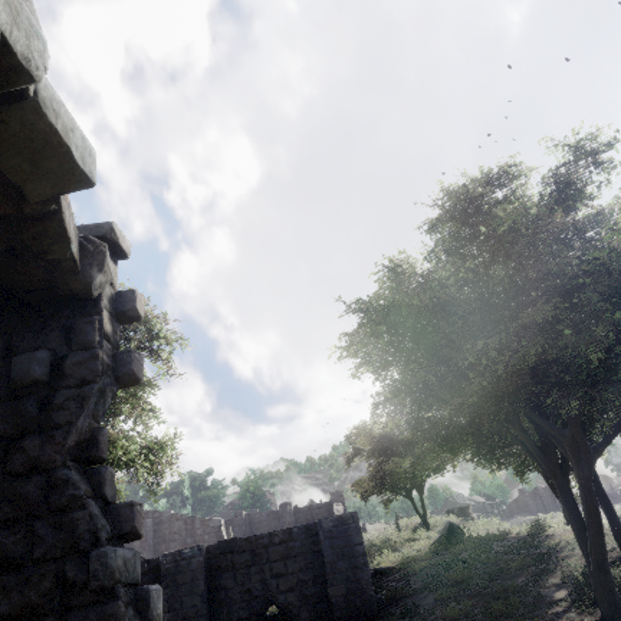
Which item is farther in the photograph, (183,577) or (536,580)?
(183,577)

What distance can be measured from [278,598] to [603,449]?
33.8 ft

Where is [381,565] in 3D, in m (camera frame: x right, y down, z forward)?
(3.24, 11.53, 19.25)

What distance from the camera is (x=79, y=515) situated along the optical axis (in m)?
4.19

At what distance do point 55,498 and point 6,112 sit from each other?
3.18 m

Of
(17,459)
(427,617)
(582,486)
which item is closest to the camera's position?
(17,459)

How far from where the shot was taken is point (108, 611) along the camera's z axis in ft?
12.2

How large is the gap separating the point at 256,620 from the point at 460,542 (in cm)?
1013

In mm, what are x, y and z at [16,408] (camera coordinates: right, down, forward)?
(-2936, 1033, 4854)

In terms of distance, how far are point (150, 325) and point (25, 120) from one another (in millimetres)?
8050

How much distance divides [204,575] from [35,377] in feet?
37.6

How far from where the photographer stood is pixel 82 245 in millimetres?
5201

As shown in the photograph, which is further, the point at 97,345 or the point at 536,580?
the point at 536,580

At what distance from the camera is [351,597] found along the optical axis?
12.8 metres

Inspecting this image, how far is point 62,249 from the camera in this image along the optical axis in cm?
484

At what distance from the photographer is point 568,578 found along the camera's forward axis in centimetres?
1079

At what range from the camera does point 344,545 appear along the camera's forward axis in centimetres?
1354

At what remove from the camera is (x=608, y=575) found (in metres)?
8.12

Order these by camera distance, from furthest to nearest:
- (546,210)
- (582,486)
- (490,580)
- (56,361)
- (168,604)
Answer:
(168,604), (490,580), (546,210), (582,486), (56,361)

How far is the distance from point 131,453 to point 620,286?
12227mm

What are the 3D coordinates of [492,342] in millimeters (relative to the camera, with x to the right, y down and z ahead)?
(3373, 625, 8172)

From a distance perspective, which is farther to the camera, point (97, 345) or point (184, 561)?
point (184, 561)

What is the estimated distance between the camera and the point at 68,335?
5.25 meters
